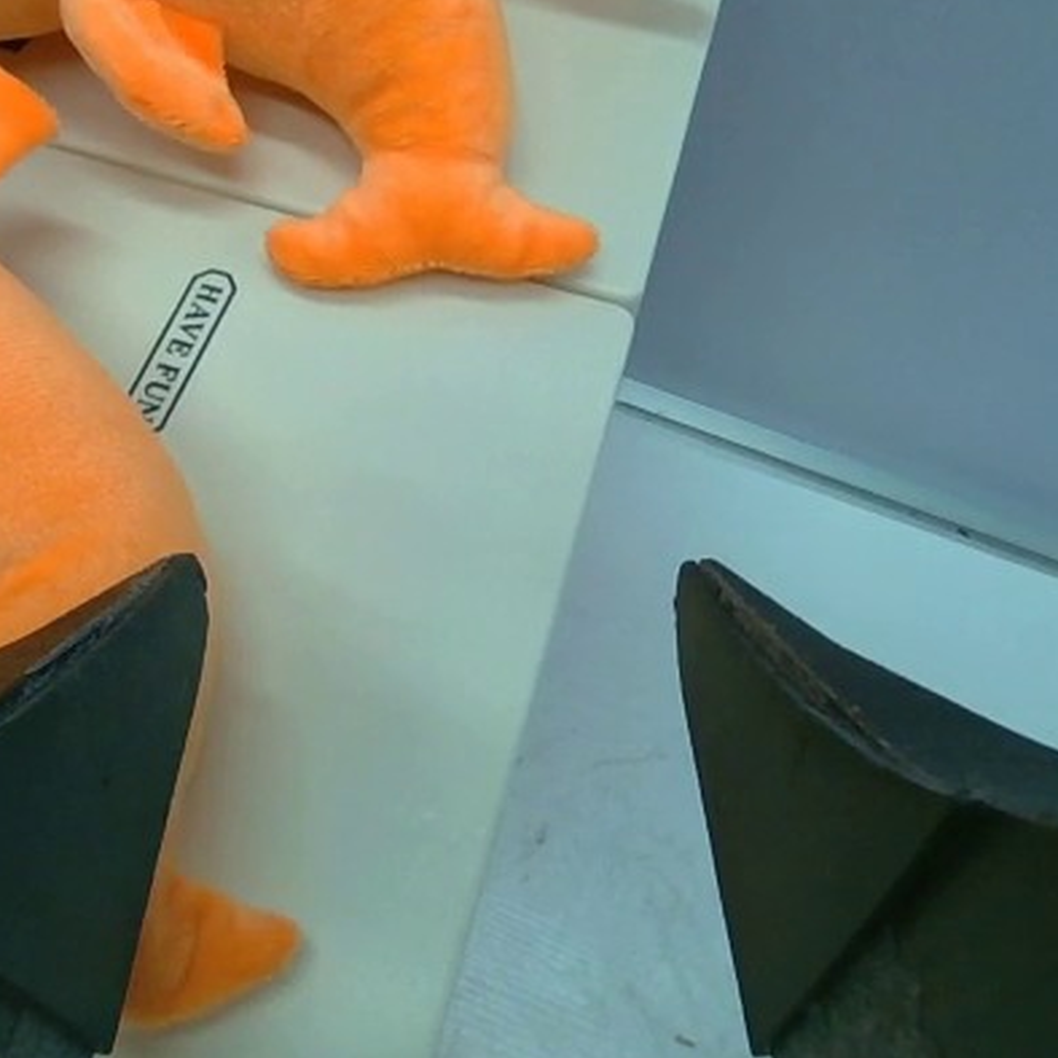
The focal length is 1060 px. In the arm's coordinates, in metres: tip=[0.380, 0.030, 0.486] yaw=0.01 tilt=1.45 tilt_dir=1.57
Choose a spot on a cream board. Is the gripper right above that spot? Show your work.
Cream board: at (388, 447)
Going straight down, the gripper lands at: (427, 670)
Gap right in the picture ~ -0.010 m
Gap up in the picture ~ 0.044 m
Picture right, in the arm's axes = (cos(yaw), sin(yaw)) = (cos(0.01), sin(0.01)) = (1.000, 0.010)
Picture up, in the arm's axes = (-sin(yaw), cos(yaw)) = (-0.010, 1.000)
Move = gap right * picture right + gap up * picture up = -0.010 * (1.000, 0.010) + 0.044 * (-0.010, 1.000) = (-0.010, 0.044) m
Goal = tip + move = (0.380, 0.030) + (-0.010, 0.044) = (0.370, 0.074) m
Distance to move = sqrt((-0.010)**2 + 0.044**2) = 0.045 m
Lined up (within 0.02 m)? 0.045 >= 0.02, so no
